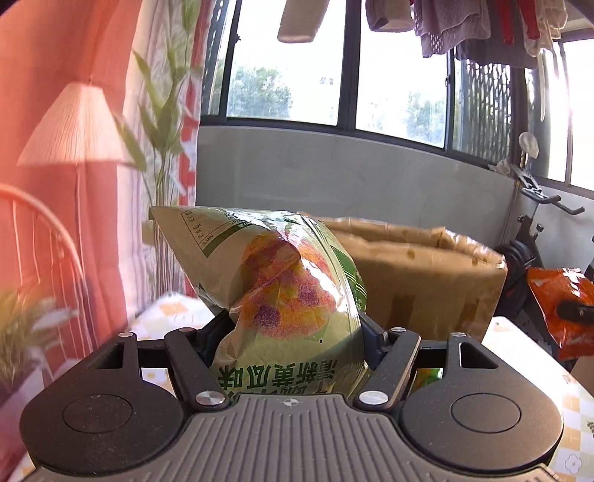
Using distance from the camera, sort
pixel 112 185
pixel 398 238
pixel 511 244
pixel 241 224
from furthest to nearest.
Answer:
pixel 511 244
pixel 398 238
pixel 112 185
pixel 241 224

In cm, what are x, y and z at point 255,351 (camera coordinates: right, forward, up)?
(-1.3, 9.8, -3.7)

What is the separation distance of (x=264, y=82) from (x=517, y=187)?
75.05 inches

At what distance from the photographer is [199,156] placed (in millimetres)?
1393

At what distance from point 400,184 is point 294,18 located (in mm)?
1086

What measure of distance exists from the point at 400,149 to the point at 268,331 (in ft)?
5.332

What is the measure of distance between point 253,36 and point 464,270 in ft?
5.644

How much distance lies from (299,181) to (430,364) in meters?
1.454

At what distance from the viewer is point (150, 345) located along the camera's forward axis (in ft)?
0.289

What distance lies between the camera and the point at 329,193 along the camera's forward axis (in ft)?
4.962

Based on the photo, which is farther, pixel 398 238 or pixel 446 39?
pixel 446 39

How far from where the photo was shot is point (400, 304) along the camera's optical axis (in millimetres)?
313

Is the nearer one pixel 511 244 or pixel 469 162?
pixel 511 244

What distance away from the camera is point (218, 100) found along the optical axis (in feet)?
4.686

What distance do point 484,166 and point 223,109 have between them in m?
1.814

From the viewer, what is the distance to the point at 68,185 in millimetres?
294

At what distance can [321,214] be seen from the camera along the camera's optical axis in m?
1.545

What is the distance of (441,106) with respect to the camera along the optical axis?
1.515 m

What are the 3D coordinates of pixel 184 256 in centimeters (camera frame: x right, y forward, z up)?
(-4.7, 11.6, -0.2)

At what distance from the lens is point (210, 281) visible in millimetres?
114

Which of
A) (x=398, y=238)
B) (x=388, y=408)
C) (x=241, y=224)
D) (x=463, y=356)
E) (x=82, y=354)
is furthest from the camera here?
(x=398, y=238)

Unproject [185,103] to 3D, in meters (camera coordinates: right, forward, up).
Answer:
(-0.278, 0.621, 0.391)

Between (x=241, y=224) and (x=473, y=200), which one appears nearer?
(x=241, y=224)
